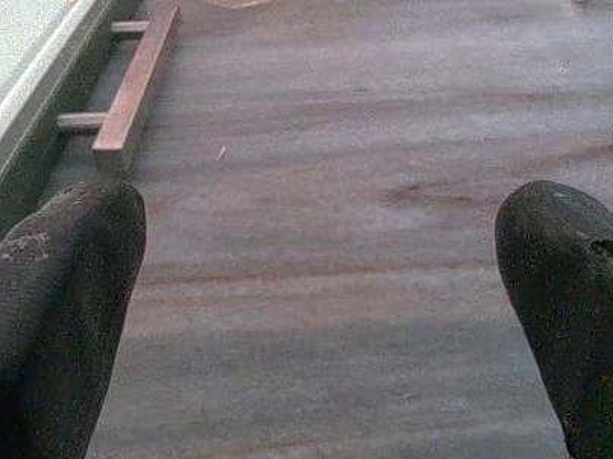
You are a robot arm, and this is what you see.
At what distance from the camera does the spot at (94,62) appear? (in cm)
Maybe 27.0 centimeters.
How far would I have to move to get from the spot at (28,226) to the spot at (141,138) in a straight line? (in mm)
approx 173 millimeters
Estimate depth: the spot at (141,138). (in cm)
It's roughly 24.3 centimeters from the lens.
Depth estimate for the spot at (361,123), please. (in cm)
Depth: 25.5 centimeters.
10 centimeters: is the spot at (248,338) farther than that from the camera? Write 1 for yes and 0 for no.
1
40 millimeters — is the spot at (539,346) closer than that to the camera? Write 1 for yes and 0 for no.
0
